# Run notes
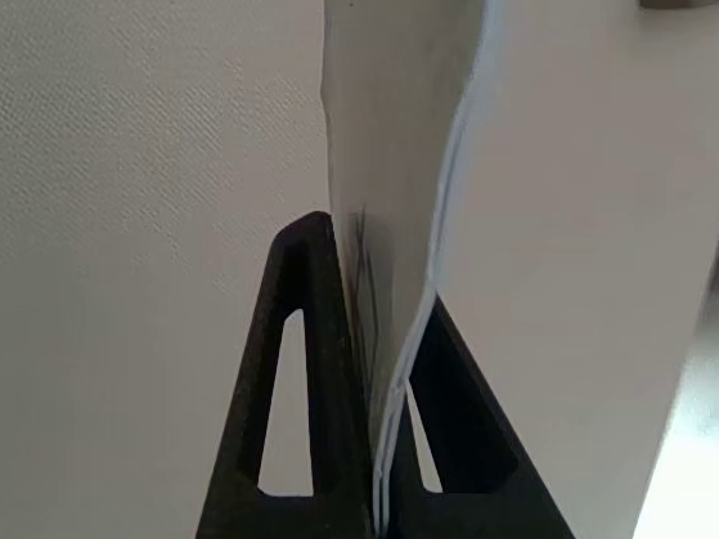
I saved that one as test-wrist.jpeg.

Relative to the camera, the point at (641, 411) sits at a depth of 50.0 centimeters.
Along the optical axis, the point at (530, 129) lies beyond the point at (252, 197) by 6.8 centimeters.
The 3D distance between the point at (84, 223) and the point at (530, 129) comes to 17.5 centimeters.
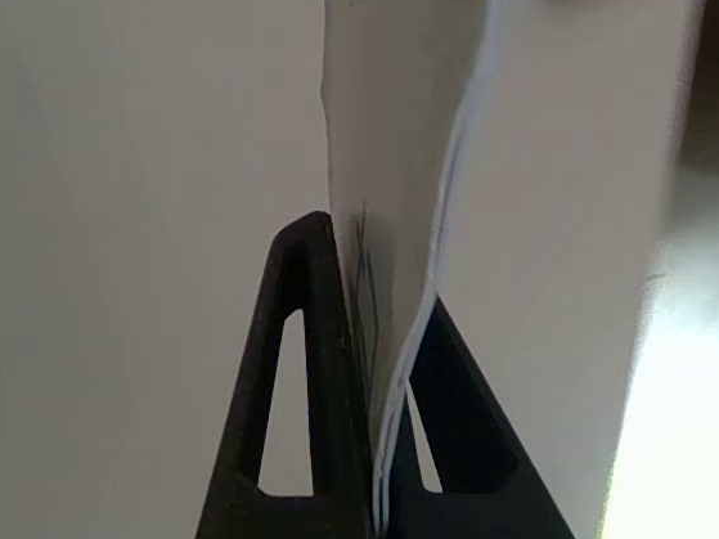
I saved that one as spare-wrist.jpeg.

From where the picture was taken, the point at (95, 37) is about 21.8 centimeters away.
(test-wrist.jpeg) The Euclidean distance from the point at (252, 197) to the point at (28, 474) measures 11.0 centimeters.
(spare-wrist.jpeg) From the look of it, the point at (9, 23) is 20.1 centimeters from the camera.
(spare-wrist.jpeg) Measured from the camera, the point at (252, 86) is 26.1 centimeters away.
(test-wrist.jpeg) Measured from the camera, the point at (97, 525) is 27.6 centimeters away.
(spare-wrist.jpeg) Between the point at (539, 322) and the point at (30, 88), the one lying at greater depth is the point at (539, 322).
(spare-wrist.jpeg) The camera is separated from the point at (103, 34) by 21.9 centimeters.
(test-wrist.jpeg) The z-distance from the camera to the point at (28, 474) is 24.8 centimeters.
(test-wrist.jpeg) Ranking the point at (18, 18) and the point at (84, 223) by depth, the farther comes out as the point at (84, 223).
